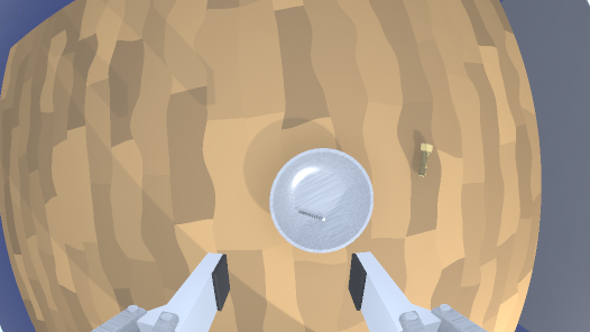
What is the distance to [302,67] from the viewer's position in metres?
0.226

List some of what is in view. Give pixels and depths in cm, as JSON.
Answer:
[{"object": "bolt", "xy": [312, 215], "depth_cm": 21.8}, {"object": "bowl", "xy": [321, 195], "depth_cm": 22.2}]

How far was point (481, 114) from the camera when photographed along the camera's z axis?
0.237m

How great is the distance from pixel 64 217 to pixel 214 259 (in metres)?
0.278

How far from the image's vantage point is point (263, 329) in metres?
0.222

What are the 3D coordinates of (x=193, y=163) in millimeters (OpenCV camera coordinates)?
(-98, -3, 220)

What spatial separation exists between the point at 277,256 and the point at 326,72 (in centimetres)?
18.8

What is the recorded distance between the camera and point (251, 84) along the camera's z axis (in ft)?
0.734

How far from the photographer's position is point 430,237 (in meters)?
0.232

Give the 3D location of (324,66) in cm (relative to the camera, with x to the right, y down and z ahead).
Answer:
(3.1, -9.9, 22.7)

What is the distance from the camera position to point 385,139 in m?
0.230

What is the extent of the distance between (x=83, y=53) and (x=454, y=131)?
19.03 inches

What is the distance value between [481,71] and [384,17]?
0.152 metres

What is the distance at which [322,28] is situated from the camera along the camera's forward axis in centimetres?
22.8

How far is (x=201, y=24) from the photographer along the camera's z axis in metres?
0.221
